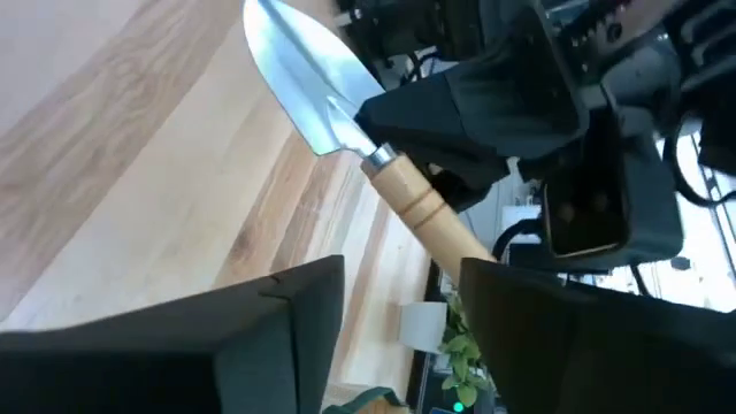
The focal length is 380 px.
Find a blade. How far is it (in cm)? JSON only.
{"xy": [320, 81], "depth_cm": 14.0}
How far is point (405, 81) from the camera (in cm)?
49.1
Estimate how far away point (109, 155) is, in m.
0.195
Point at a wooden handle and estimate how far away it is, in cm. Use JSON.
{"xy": [403, 185], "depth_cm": 13.8}
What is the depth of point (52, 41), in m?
0.174
